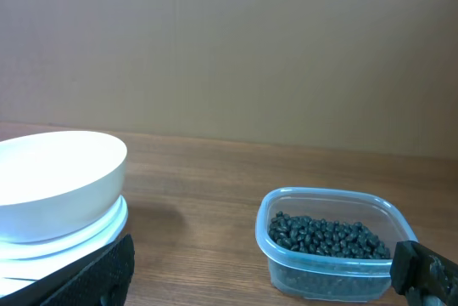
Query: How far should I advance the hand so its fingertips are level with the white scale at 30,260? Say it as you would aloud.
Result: thirteen centimetres
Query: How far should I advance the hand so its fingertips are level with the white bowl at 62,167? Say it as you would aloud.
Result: twenty-five centimetres
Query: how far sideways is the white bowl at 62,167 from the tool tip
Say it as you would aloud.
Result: twenty-eight centimetres left
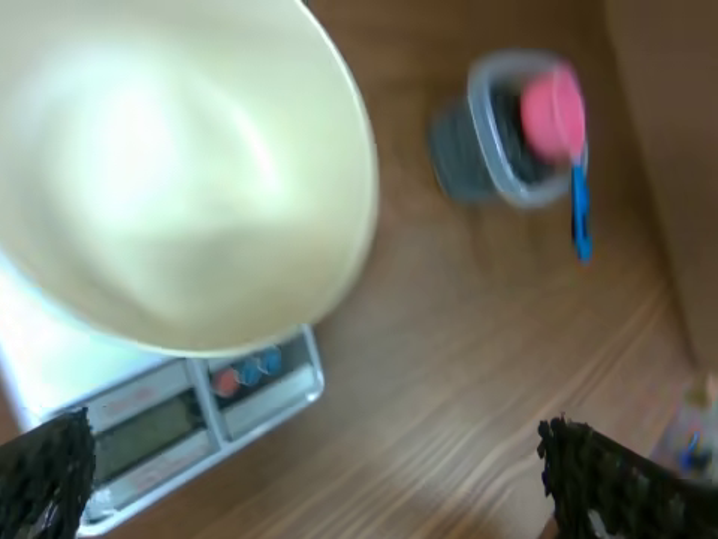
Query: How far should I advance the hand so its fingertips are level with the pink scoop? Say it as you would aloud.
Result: thirty-five centimetres
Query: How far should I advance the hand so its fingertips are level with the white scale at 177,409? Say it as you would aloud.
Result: eleven centimetres
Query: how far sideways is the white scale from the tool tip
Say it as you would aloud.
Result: seven centimetres left
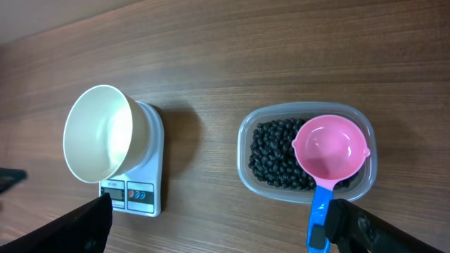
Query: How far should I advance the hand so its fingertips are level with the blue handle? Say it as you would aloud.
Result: twelve centimetres
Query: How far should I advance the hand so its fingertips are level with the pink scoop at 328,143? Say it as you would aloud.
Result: sixteen centimetres
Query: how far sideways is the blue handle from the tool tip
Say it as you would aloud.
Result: eleven centimetres right
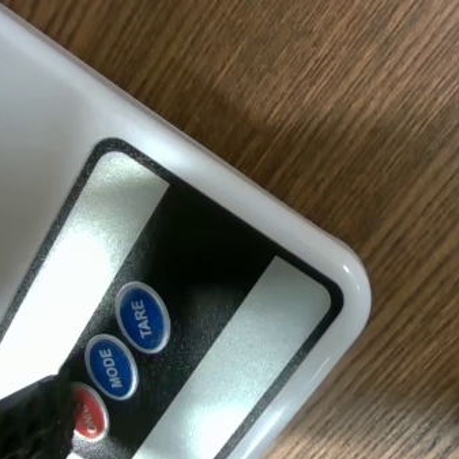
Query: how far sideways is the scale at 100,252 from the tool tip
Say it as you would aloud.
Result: four centimetres left
